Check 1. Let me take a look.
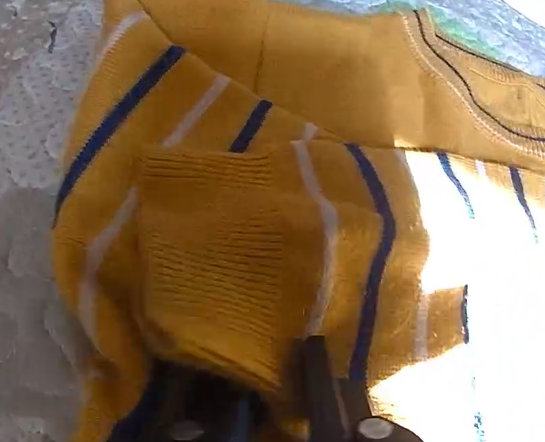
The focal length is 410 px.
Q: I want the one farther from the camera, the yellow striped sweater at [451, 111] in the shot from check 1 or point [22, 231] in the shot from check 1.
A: The yellow striped sweater at [451, 111] in the shot from check 1, I'd say.
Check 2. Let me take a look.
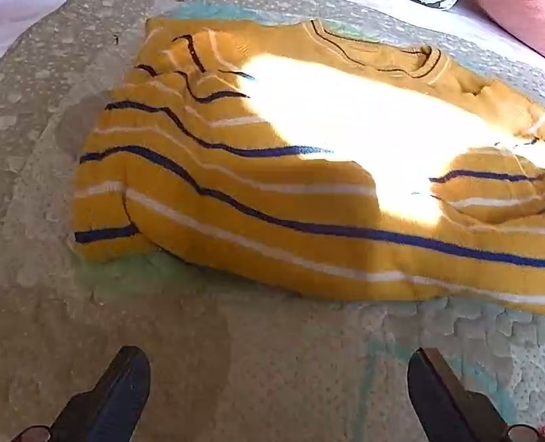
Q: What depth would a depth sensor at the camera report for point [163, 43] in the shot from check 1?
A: The camera is 0.137 m from point [163, 43] in the shot from check 1.
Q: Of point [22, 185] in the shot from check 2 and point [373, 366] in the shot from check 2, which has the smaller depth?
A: Point [373, 366] in the shot from check 2 is the nearer one.
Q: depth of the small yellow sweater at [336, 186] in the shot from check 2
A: It's 0.205 m away.
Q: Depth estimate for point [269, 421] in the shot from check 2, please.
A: I'd say 0.159 m.
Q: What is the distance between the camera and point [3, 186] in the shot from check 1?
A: The depth is 0.129 m.
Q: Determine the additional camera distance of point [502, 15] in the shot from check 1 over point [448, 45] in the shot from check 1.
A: I'd say 0.064 m.
